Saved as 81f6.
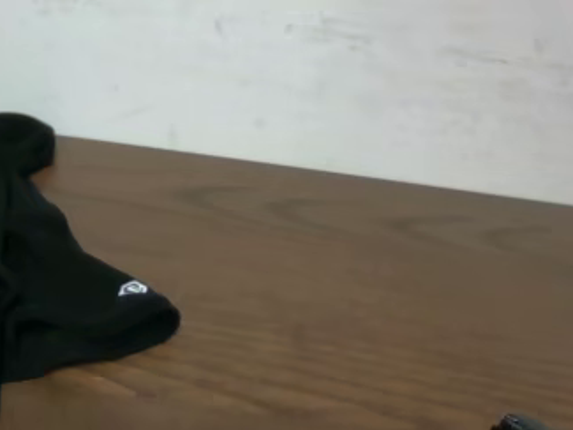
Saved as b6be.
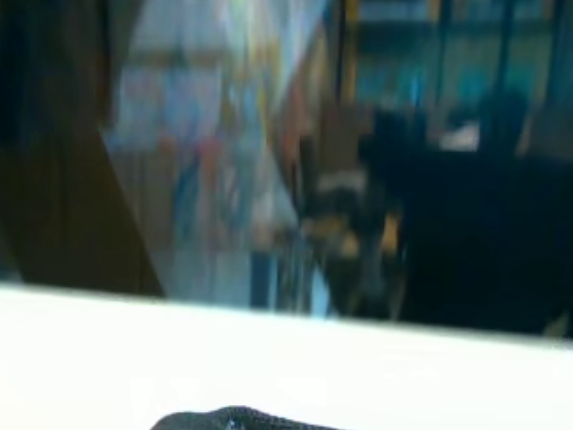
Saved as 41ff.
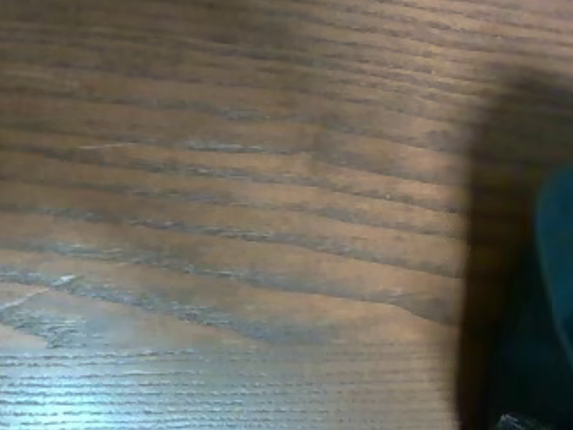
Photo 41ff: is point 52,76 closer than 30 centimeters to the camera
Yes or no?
Yes.
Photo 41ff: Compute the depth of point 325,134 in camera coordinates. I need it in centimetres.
Looks like 21.6 centimeters.
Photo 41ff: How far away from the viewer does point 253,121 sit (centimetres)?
About 20.8 centimeters from the camera.
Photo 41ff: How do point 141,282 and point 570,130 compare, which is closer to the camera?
It's point 141,282.
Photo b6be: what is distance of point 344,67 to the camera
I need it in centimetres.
Looks like 60.0 centimeters.
